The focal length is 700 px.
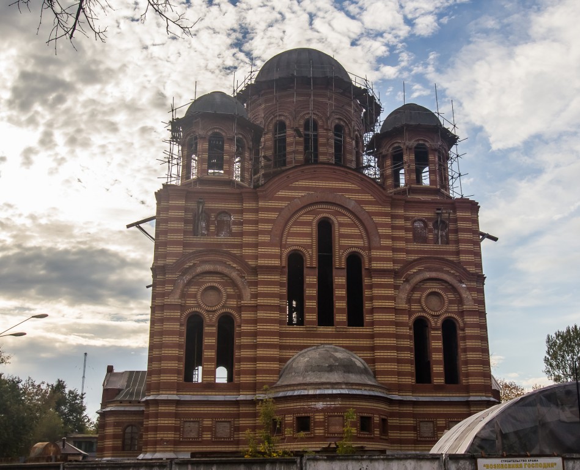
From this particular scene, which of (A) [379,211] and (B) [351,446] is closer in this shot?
(B) [351,446]

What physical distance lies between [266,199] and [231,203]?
5.24ft

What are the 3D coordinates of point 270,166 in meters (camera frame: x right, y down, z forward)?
(-1.05, -3.64, 37.69)

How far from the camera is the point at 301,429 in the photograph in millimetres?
27578

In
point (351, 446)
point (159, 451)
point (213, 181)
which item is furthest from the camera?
point (213, 181)

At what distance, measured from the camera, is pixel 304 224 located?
32438 millimetres

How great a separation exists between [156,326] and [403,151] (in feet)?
49.6

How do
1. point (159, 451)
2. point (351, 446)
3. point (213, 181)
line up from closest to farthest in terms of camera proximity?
point (351, 446)
point (159, 451)
point (213, 181)

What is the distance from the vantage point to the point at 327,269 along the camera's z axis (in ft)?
109

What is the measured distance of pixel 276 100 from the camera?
3844 cm

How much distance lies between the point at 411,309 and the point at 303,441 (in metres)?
8.35

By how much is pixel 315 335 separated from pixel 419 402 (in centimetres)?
532

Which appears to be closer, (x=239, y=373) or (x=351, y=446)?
(x=351, y=446)

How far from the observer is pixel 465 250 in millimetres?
33031

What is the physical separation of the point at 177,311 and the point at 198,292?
123cm

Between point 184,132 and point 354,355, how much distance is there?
1399 cm

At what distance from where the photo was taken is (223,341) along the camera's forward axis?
36.6 m

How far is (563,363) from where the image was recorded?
48.1 meters

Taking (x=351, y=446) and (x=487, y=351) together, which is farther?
(x=487, y=351)

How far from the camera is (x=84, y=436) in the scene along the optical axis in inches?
2832

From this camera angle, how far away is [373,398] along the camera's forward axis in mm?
28188

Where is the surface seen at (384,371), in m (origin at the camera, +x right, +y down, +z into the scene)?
(4.06, 5.90, 30.42)

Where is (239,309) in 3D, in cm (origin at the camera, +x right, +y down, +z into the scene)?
(-220, 325, 3088)
